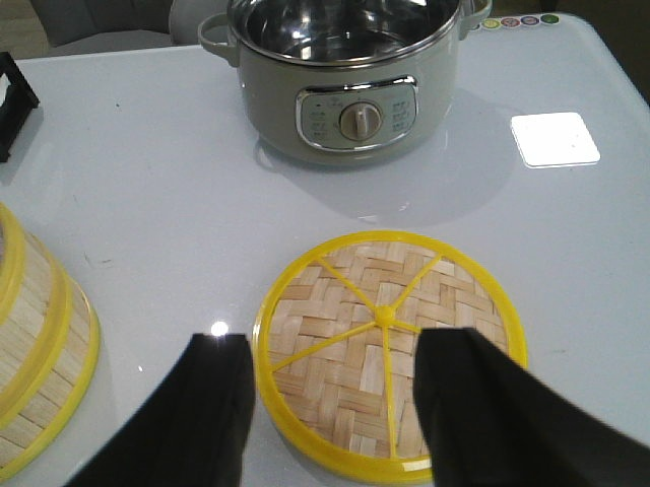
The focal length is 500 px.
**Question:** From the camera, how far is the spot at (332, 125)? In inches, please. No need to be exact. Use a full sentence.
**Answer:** The spot at (332, 125) has a depth from the camera of 19 inches.

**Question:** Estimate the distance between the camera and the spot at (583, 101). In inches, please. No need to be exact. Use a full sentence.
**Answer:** Along the camera's viewing axis, the spot at (583, 101) is 24 inches out.

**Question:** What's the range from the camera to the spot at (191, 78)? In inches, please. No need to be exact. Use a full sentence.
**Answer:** Relative to the camera, the spot at (191, 78) sits at a depth of 28 inches.

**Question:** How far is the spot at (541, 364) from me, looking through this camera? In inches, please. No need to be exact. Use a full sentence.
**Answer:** The camera's distance to the spot at (541, 364) comes out to 16 inches.

